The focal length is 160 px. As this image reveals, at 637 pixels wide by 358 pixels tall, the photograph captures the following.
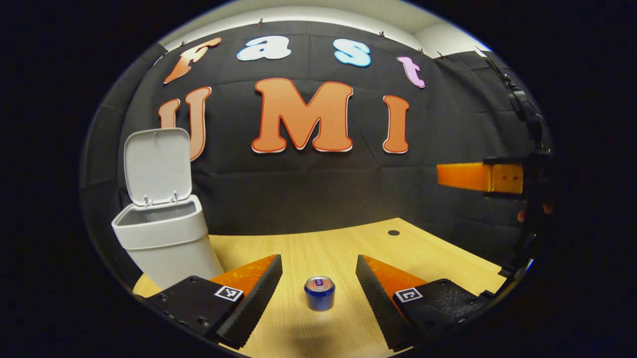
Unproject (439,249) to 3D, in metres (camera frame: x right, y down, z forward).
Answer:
(0.471, 0.297, 0.428)

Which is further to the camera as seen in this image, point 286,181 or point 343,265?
point 286,181

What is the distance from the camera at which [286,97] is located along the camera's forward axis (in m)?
0.473

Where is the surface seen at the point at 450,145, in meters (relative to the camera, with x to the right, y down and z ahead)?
(0.762, -0.240, 0.661)

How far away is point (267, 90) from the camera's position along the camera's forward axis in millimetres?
454

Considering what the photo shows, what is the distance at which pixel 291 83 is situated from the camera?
1.514ft

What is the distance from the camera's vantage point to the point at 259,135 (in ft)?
1.683

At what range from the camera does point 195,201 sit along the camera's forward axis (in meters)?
0.307

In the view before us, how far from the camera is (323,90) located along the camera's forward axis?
48.4 cm

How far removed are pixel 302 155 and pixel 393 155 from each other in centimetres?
39.1

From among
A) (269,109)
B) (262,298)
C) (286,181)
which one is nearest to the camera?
(262,298)

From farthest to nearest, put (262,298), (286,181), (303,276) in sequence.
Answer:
(286,181)
(303,276)
(262,298)

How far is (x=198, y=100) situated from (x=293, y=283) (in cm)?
77.9

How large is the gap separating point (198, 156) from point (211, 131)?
0.123m

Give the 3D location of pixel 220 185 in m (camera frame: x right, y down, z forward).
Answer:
(-0.393, 0.013, 0.557)

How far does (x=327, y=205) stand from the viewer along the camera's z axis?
25.84 inches

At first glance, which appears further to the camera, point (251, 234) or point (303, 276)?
point (251, 234)

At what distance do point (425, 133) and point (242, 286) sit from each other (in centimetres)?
88.5

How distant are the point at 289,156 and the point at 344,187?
26.0 centimetres

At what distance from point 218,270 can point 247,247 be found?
32.0 cm

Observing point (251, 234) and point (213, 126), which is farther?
point (251, 234)

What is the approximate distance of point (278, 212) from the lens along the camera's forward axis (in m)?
0.637

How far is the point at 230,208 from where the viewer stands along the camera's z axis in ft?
1.961
